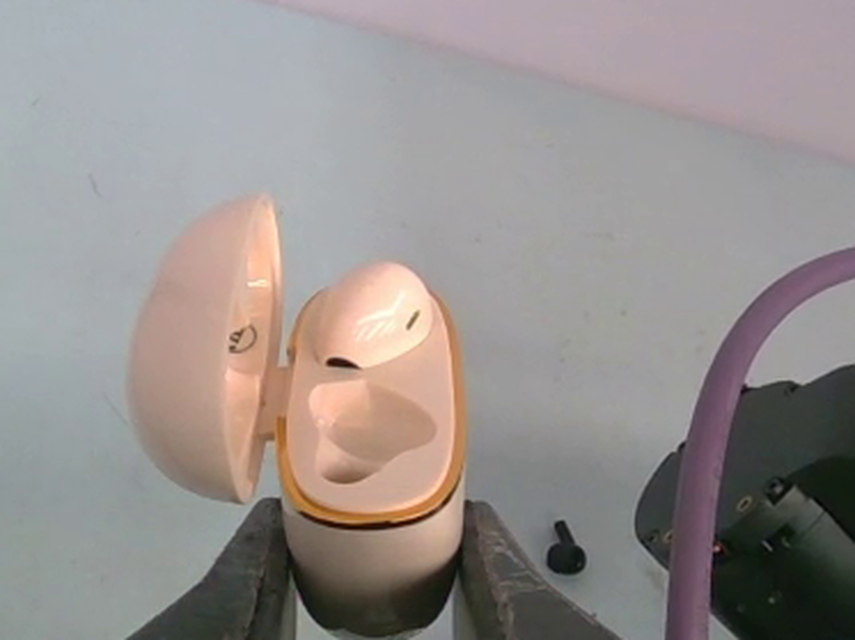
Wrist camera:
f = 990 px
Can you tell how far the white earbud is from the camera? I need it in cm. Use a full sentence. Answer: The camera is separated from the white earbud by 12.5 cm.
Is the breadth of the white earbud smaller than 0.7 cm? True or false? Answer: False.
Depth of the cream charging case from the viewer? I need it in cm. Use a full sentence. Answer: The estimated depth of the cream charging case from the camera is 12.0 cm.
